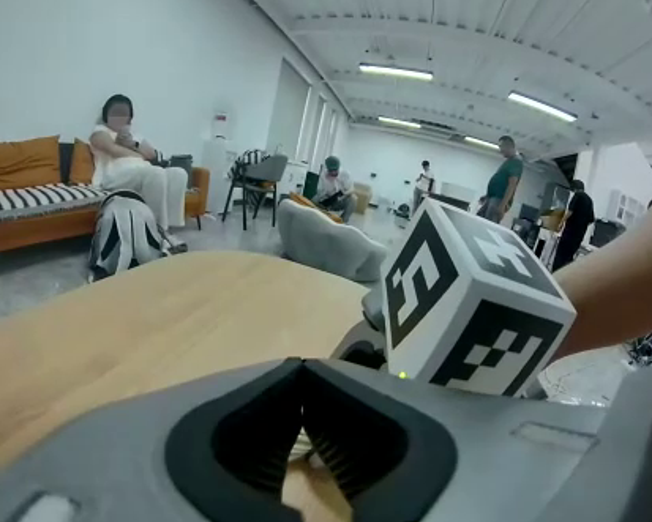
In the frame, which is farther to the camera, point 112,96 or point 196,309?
point 112,96

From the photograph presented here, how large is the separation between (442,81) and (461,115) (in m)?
1.201

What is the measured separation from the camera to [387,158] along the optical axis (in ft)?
15.714

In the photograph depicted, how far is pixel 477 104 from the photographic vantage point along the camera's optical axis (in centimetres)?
359.5

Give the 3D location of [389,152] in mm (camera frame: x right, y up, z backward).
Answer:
(1382, 2292, -4752)

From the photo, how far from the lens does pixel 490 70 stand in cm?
261.6

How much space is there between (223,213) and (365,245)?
5.301 ft

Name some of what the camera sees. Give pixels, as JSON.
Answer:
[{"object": "orange sofa", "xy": [24, 178]}]

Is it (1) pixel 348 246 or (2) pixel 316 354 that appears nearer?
(2) pixel 316 354

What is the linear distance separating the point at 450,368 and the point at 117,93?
2.394 metres

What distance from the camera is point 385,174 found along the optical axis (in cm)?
488.3

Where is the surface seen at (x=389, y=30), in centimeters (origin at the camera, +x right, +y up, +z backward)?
(88.2, 283.9, -220.7)

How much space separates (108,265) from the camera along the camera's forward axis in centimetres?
90.1

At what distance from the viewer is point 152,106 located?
4.986 feet

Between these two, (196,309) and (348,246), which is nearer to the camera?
(196,309)

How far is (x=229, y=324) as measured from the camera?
29.2 cm

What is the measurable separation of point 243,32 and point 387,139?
11.478 feet

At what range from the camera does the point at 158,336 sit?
229mm
